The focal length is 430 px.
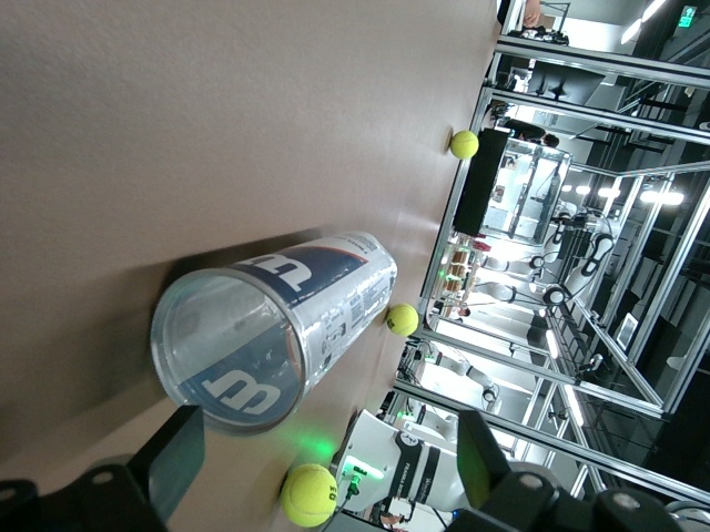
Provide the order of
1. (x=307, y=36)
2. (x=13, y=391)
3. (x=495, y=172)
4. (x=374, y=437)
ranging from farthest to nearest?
(x=495, y=172)
(x=374, y=437)
(x=307, y=36)
(x=13, y=391)

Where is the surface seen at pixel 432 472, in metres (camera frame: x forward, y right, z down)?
(0.811, 0.139, 0.383)

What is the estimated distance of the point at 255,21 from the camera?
0.640 ft

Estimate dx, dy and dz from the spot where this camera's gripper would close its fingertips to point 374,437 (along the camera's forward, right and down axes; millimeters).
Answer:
(685, 42, 268)

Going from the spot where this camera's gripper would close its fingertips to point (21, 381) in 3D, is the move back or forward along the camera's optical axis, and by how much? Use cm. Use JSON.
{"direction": "back", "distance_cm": 2.8}

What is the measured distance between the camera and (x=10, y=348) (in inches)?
5.10

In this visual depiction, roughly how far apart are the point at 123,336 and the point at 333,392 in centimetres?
46.3

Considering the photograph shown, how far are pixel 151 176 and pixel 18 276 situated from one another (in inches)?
2.27

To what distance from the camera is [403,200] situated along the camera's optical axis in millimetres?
677

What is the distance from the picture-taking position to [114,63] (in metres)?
0.135

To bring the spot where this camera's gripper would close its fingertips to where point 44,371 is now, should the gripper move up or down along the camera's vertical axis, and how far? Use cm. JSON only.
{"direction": "up", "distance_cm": 2.8}

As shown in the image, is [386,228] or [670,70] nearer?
[386,228]

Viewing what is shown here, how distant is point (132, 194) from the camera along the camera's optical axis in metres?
0.157

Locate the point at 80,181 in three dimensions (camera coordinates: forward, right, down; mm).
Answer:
(135, -88, -29)

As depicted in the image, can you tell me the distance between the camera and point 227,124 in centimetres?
19.9

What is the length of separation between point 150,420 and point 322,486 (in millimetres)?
332

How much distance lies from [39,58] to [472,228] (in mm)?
2073

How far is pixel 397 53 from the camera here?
418mm

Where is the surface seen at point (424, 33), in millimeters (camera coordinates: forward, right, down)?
(493, 76, -274)

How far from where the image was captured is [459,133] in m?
1.030

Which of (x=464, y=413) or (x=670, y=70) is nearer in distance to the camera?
(x=464, y=413)

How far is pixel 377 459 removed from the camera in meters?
0.824

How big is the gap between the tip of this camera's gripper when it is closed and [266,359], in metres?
0.089

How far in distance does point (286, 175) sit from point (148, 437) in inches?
6.54

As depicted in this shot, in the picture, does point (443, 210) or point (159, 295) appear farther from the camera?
point (443, 210)

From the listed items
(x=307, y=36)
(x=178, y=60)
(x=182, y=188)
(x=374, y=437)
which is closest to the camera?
(x=178, y=60)

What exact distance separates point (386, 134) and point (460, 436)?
38.2cm
